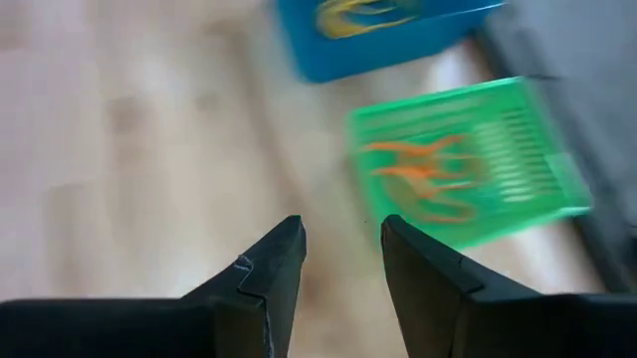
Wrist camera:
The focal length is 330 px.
From the tips of the fingers, how far is it to the green basket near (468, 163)? -> 8.6 inches
